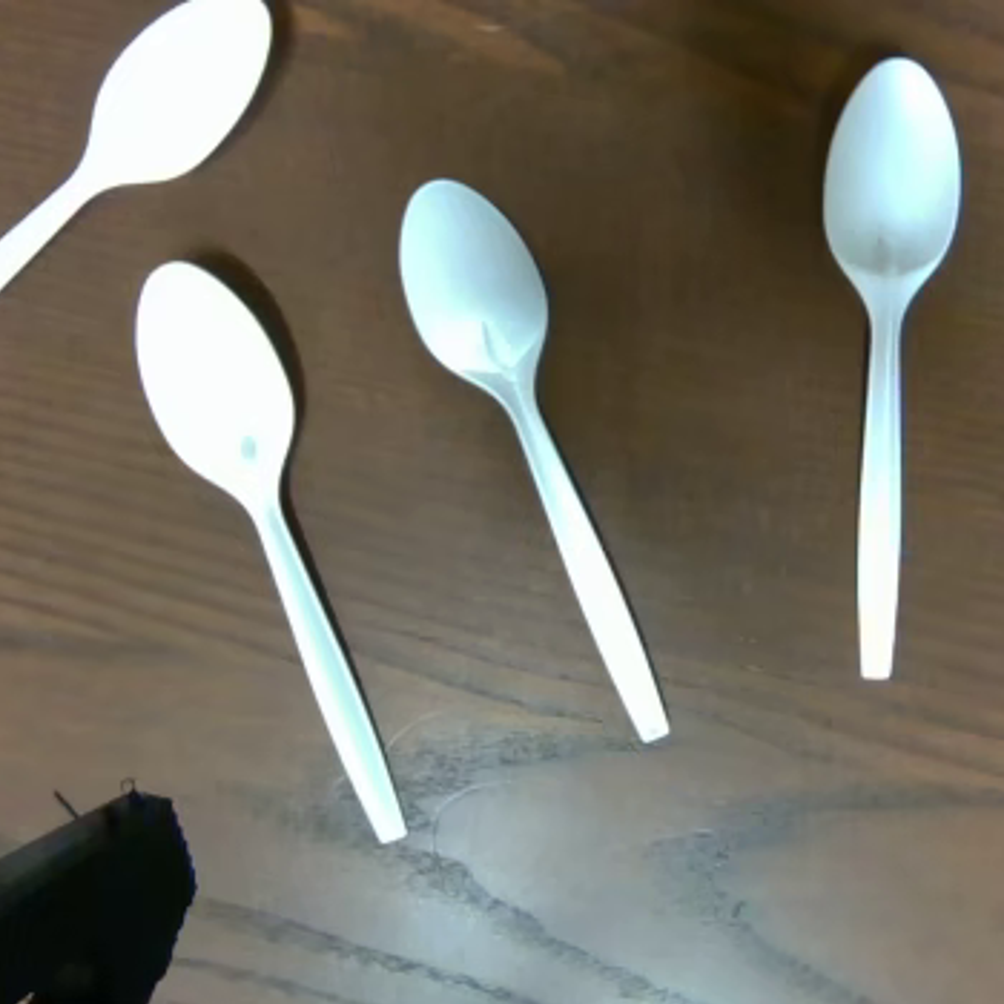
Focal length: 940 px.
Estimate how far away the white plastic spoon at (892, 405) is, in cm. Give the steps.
Actual span ≈ 16.7 cm
Opposite edges: (892, 61), (892, 669)
Span in the image = 669 − 61 = 608 px
Distance = focal length × actual span / span in the image = 940 × 16.7 / 608 = 25.8 cm
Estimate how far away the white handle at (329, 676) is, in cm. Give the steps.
Actual span ≈ 9.9 cm
Opposite edges: (264, 512), (395, 839)
Span in the image = √((395 − 264)² + (839 − 512)²) = 352 px
Distance = focal length × actual span / span in the image = 940 × 9.9 / 352 = 26.4 cm
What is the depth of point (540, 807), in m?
0.263
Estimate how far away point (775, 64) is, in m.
0.265
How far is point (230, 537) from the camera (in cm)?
26.3
